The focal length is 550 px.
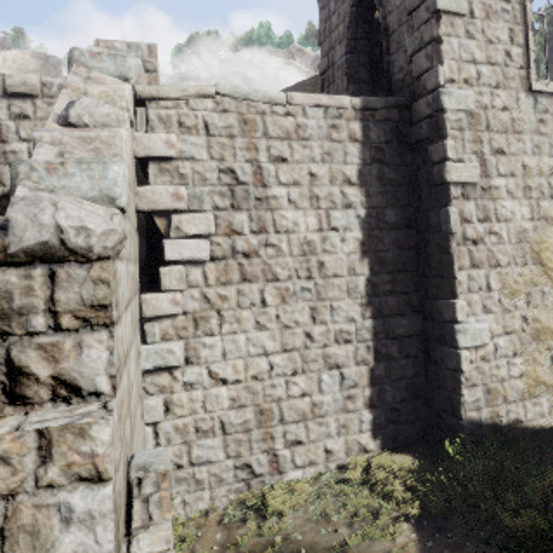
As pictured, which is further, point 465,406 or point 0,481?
point 465,406

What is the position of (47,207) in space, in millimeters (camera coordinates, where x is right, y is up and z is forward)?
(-1519, 486, 4147)

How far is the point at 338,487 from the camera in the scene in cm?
949

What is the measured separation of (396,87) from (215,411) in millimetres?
7076

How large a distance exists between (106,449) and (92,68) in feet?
22.2

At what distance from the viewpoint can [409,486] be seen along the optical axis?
353 inches

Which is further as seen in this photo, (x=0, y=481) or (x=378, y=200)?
(x=378, y=200)

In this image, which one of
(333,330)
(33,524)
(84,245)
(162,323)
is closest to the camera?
(33,524)

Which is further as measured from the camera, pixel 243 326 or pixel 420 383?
pixel 420 383

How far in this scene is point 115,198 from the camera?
5401 millimetres

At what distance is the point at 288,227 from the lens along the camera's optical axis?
9896 mm

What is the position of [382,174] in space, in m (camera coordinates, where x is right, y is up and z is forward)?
(2.05, 1.96, 10.36)

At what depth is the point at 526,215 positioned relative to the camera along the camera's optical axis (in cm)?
973

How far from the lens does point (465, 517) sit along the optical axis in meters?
7.88

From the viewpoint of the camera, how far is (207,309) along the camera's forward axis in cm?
955

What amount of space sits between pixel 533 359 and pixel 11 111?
1195 cm

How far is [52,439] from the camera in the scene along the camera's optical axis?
369 cm

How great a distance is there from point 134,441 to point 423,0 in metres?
8.55

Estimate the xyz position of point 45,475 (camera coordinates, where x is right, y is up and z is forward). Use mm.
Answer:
(-1312, -1167, 3641)

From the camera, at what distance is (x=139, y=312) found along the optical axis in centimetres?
948

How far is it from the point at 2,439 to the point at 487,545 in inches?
249

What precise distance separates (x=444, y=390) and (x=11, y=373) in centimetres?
765

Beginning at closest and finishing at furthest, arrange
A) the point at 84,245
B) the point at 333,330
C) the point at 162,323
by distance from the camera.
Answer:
the point at 84,245, the point at 162,323, the point at 333,330
